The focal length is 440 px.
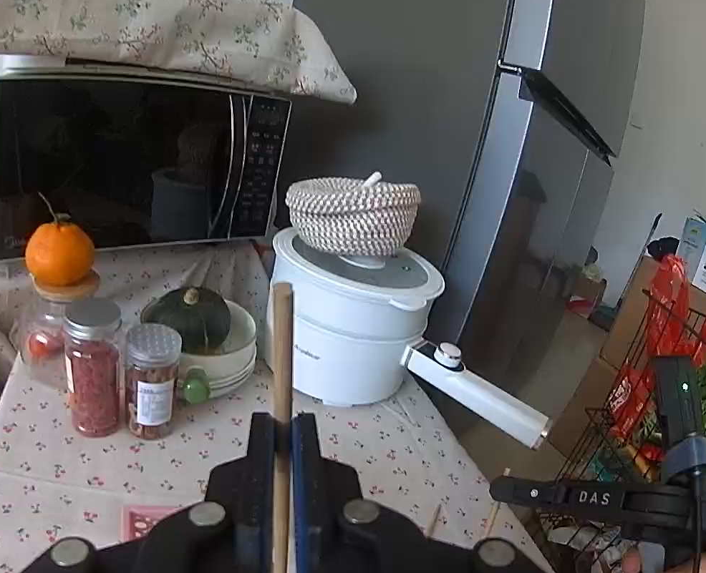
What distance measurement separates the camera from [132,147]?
1.671ft

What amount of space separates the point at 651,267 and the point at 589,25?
2.060 ft

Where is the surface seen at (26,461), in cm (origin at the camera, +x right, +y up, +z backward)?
(-32.1, -17.3, -32.4)

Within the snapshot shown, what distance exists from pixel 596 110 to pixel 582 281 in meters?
1.815

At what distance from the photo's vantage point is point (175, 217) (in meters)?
0.607

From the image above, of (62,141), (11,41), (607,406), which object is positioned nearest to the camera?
(11,41)

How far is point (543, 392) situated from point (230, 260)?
1175 mm

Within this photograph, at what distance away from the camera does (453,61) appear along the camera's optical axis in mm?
648

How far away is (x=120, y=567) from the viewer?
0.189ft

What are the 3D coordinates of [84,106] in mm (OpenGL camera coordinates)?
(-318, 230, -436)

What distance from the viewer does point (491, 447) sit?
107.1 cm

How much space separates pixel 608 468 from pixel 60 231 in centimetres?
74.4

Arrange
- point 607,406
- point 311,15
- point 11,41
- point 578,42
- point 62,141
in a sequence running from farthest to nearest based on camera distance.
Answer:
point 311,15 → point 578,42 → point 607,406 → point 62,141 → point 11,41

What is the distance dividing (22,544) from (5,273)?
38.5 cm

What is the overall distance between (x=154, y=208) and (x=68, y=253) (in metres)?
0.190

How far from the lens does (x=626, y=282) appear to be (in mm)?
2462

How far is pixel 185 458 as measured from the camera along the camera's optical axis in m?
0.415

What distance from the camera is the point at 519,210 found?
67.9 centimetres

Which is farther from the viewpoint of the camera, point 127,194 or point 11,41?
point 127,194

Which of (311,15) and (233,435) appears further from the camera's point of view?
(311,15)

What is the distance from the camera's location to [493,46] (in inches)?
23.46

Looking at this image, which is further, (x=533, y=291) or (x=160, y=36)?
(x=533, y=291)

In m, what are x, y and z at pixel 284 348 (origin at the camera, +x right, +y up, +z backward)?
(-0.022, -0.020, -0.143)
